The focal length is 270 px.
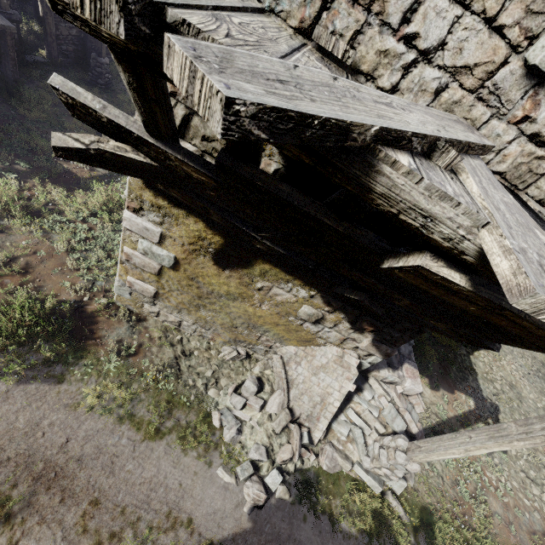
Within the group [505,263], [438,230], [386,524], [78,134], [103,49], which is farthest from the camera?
[103,49]

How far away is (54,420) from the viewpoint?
4.83m

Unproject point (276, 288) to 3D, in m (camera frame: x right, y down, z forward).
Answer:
(0.07, 0.30, 5.23)

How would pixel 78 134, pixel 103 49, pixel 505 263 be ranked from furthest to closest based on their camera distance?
pixel 103 49 → pixel 78 134 → pixel 505 263

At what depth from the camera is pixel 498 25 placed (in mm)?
2416

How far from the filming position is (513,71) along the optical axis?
259 cm

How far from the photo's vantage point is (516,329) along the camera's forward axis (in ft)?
8.32

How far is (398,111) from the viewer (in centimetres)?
171

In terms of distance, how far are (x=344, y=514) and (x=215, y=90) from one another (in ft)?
24.6

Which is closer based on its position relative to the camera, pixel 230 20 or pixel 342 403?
pixel 230 20

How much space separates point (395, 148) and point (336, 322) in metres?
4.38

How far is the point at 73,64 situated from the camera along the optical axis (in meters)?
13.5

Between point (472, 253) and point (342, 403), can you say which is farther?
point (342, 403)

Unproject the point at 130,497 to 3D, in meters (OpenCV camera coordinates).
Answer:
(-2.36, 3.75, 4.54)

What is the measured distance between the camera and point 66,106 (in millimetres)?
2607

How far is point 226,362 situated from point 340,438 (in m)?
3.26

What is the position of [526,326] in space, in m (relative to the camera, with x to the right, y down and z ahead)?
(2.15, 0.46, 2.30)

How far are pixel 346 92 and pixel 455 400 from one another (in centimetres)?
1079

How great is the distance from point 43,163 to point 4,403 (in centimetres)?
768

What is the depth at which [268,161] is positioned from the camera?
3621mm

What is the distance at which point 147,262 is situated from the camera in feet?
17.6

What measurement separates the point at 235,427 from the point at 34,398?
3.73 meters

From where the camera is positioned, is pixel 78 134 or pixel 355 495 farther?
pixel 355 495
